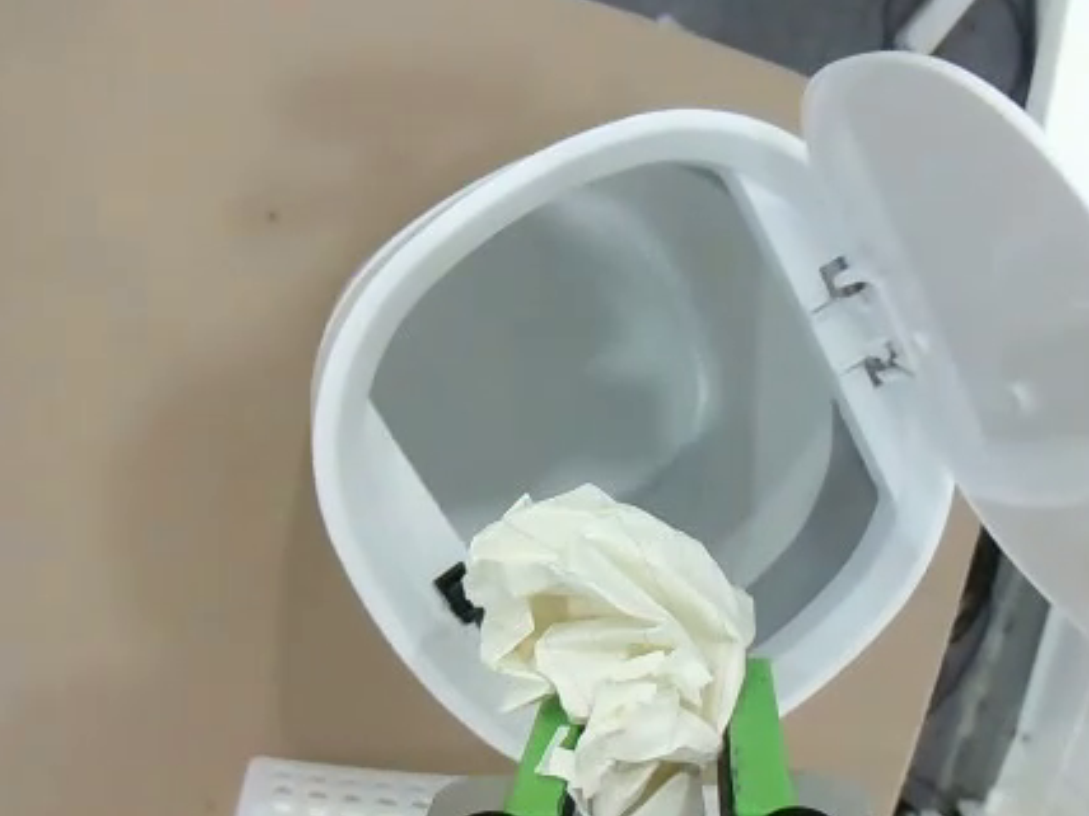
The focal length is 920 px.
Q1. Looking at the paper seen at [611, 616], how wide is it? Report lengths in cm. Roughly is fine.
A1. My estimate is 3 cm.

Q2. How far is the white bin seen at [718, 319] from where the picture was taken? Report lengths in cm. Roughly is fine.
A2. 29 cm.

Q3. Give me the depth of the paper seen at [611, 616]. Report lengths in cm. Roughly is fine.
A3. The camera is 13 cm from the paper seen at [611, 616].

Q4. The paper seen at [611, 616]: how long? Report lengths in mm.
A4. Somewhere around 47 mm.

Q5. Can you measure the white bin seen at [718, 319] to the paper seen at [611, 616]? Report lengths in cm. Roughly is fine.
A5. Roughly 18 cm in a straight line.

